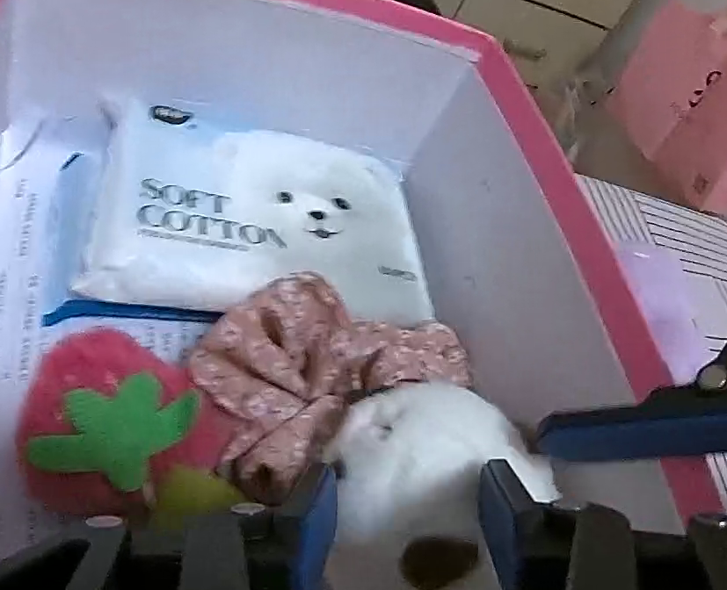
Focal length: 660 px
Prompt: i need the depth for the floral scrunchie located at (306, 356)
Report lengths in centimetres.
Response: About 21.6 centimetres

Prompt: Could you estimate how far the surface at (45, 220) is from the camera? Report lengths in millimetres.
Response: About 254 millimetres

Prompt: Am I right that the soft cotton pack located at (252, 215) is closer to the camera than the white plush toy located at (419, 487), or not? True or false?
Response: False

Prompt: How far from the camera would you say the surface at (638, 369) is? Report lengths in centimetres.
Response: About 18.6 centimetres

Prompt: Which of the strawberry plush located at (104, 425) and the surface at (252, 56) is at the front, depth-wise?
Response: The strawberry plush located at (104, 425)

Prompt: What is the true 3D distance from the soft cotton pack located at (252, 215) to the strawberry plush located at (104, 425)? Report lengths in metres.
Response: About 0.109 metres

